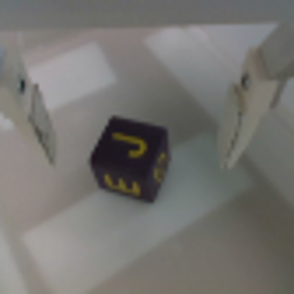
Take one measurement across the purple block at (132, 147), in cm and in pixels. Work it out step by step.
Real size ≈ 4.2 cm
Opposite edges: (120, 190), (140, 123)
Size in pixels = √((140 - 120)² + (190 - 123)²) = 70 px
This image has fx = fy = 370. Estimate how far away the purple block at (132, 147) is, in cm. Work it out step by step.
Depth = focal length × real size / size in pixels = 370 × 4.2 / 70 = 22.2 cm
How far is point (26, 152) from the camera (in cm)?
25.5
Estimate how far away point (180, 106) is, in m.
0.275
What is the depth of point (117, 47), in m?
0.310
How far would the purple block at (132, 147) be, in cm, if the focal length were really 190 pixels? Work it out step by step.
Depth = focal length × real size / size in pixels = 190 × 4.2 / 70 = 11.4 cm
